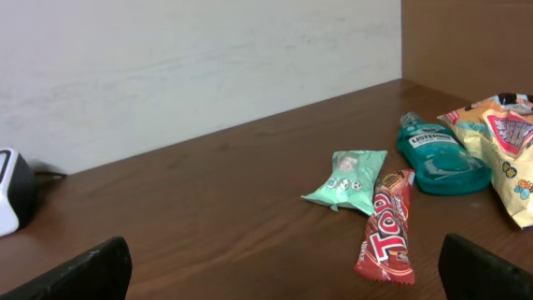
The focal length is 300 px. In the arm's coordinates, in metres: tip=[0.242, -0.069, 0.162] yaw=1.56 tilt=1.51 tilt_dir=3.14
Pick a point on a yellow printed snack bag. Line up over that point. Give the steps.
Yellow printed snack bag: at (517, 151)
Going straight down, the gripper lands: below the picture
Error right in the picture ≈ 0.229 m
Error up in the picture ≈ 0.210 m
Picture right, in the arm's axes = (cos(yaw), sin(yaw)) = (cos(1.56), sin(1.56)) = (0.011, 1.000)
Picture up, in the arm's axes = (-sin(yaw), cos(yaw)) = (-1.000, 0.011)
Move = error right * picture right + error up * picture up = 0.229 * (0.011, 1.000) + 0.210 * (-1.000, 0.011) = (-0.207, 0.231) m
Target = tip + move = (0.242, -0.069) + (-0.207, 0.231) = (0.035, 0.162) m
Distance to move = sqrt((-0.207)^2 + 0.231^2) = 0.310 m
Lined up already (within 0.02 m)? 0.310 >= 0.02, so no
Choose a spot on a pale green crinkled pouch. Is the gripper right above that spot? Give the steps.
Pale green crinkled pouch: at (347, 182)
Going straight down, the gripper lands: below the picture
Error right in the picture ≈ 0.054 m
Error up in the picture ≈ 0.231 m
Picture right, in the arm's axes = (cos(yaw), sin(yaw)) = (cos(1.56), sin(1.56)) = (0.011, 1.000)
Picture up, in the arm's axes = (-sin(yaw), cos(yaw)) = (-1.000, 0.011)
Move = error right * picture right + error up * picture up = 0.054 * (0.011, 1.000) + 0.231 * (-1.000, 0.011) = (-0.230, 0.057) m
Target = tip + move = (0.242, -0.069) + (-0.230, 0.057) = (0.012, -0.012) m
Distance to move = sqrt((-0.230)^2 + 0.057^2) = 0.237 m
Lined up (within 0.02 m)? 0.237 >= 0.02, so no
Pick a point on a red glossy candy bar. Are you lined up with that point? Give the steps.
Red glossy candy bar: at (386, 228)
Going straight down, the gripper lands: below the picture
Error right in the picture ≈ 0.078 m
Error up in the picture ≈ 0.163 m
Picture right, in the arm's axes = (cos(yaw), sin(yaw)) = (cos(1.56), sin(1.56)) = (0.011, 1.000)
Picture up, in the arm's axes = (-sin(yaw), cos(yaw)) = (-1.000, 0.011)
Move = error right * picture right + error up * picture up = 0.078 * (0.011, 1.000) + 0.163 * (-1.000, 0.011) = (-0.162, 0.080) m
Target = tip + move = (0.242, -0.069) + (-0.162, 0.080) = (0.080, 0.011) m
Distance to move = sqrt((-0.162)^2 + 0.080^2) = 0.181 m
Lined up (within 0.02 m)? 0.181 >= 0.02, so no
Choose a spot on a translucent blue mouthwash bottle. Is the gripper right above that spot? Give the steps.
Translucent blue mouthwash bottle: at (437, 156)
Going straight down, the gripper lands: below the picture
Error right in the picture ≈ 0.167 m
Error up in the picture ≈ 0.257 m
Picture right, in the arm's axes = (cos(yaw), sin(yaw)) = (cos(1.56), sin(1.56)) = (0.011, 1.000)
Picture up, in the arm's axes = (-sin(yaw), cos(yaw)) = (-1.000, 0.011)
Move = error right * picture right + error up * picture up = 0.167 * (0.011, 1.000) + 0.257 * (-1.000, 0.011) = (-0.255, 0.170) m
Target = tip + move = (0.242, -0.069) + (-0.255, 0.170) = (-0.013, 0.101) m
Distance to move = sqrt((-0.255)^2 + 0.170^2) = 0.306 m
Lined up (within 0.02 m)? 0.306 >= 0.02, so no
